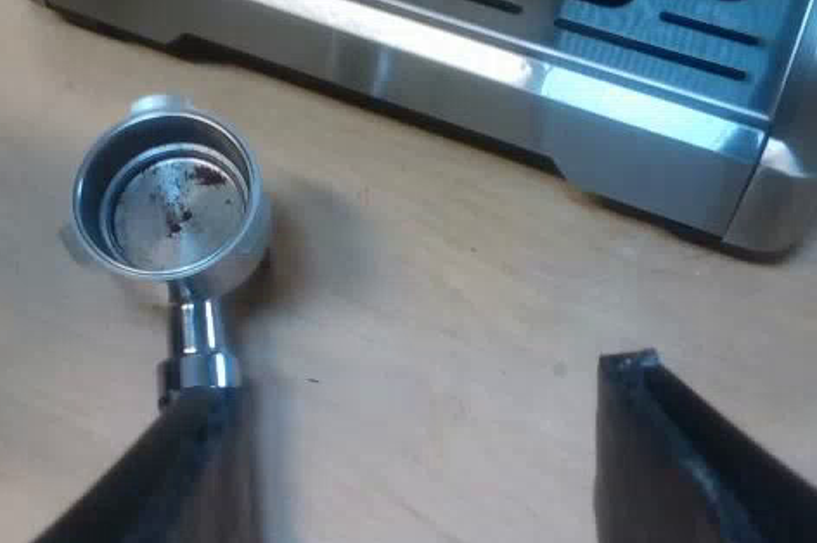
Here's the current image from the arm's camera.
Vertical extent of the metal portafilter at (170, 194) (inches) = 2.7
